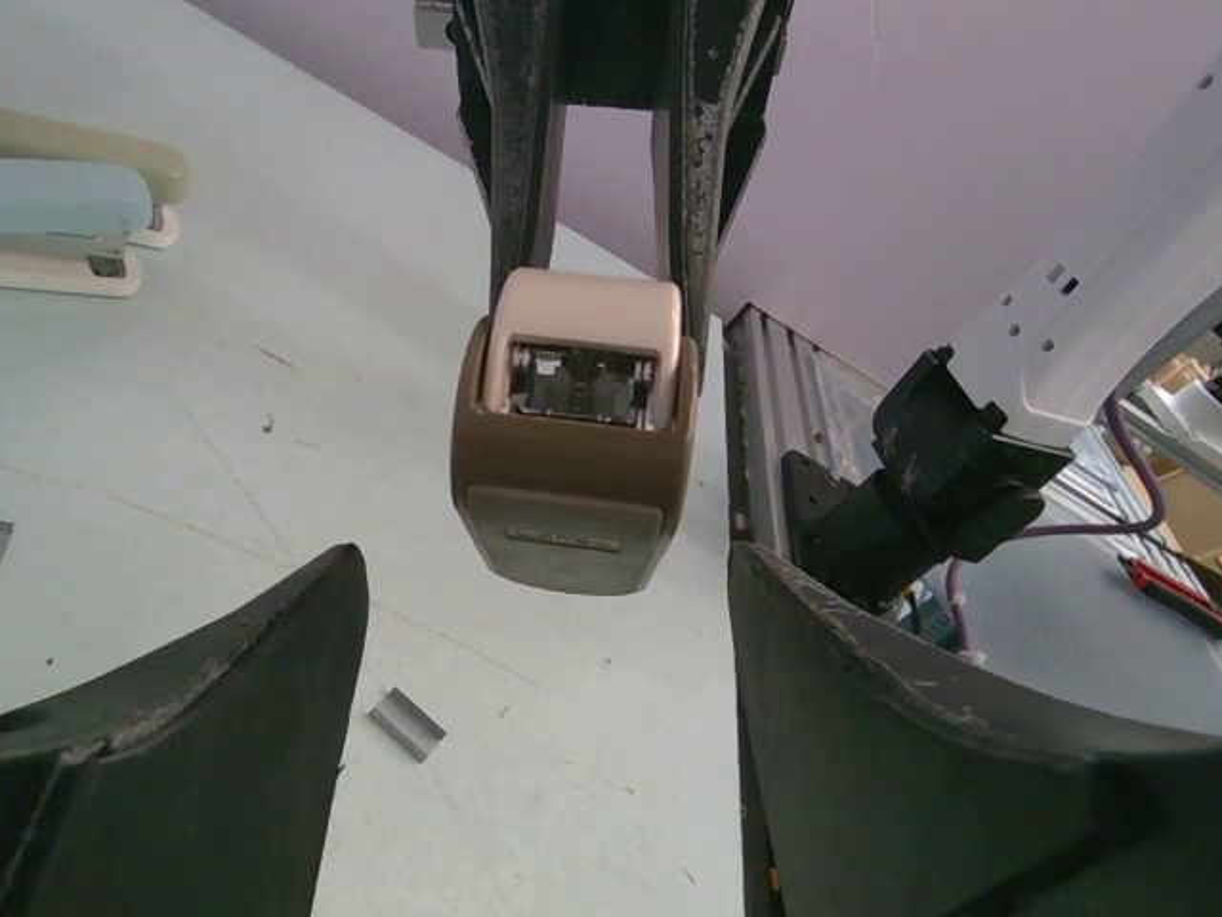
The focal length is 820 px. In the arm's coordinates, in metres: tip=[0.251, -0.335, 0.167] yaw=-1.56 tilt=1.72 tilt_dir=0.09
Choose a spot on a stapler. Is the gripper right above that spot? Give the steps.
Stapler: at (23, 224)
Spot straight below the gripper: (294, 886)
Gap right in the picture ≈ -0.172 m
Gap up in the picture ≈ 0.204 m
Picture right, in the arm's axes = (cos(yaw), sin(yaw)) = (cos(-1.56), sin(-1.56)) = (0.011, -1.000)
Picture up, in the arm's axes = (-sin(yaw), cos(yaw)) = (1.000, 0.011)
Move = gap right · picture right + gap up · picture up = -0.172 · (0.011, -1.000) + 0.204 · (1.000, 0.011) = (0.202, 0.174) m
Goal = tip + move = (0.251, -0.335) + (0.202, 0.174) = (0.453, -0.161) m
Length of the move = √(0.202² + 0.174²) = 0.267 m
Lined up (within 0.02 m)? 0.267 ≥ 0.02, so no
